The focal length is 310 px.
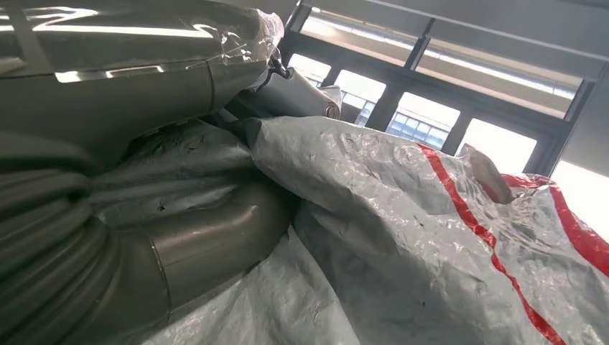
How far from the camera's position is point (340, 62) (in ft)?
9.68

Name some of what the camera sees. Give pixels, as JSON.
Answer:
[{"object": "parcel", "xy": [402, 238]}]
